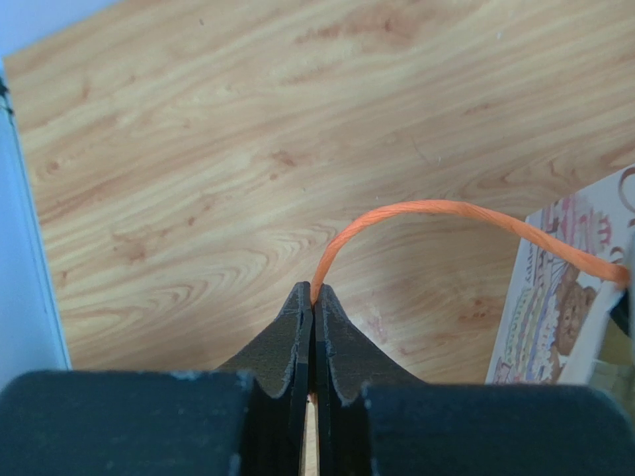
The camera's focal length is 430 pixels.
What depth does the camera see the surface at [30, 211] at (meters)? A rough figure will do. The camera is 0.52 meters from the surface at [30, 211].
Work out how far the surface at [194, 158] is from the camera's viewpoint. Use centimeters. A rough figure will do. Estimated at 44 centimeters.
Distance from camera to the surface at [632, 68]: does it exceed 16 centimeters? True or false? True.
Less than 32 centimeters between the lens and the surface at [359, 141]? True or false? False.
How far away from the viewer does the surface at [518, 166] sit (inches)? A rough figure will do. The surface at [518, 166] sits about 15 inches away.
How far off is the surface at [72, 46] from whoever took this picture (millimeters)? The camera is 482 millimeters from the surface at [72, 46].
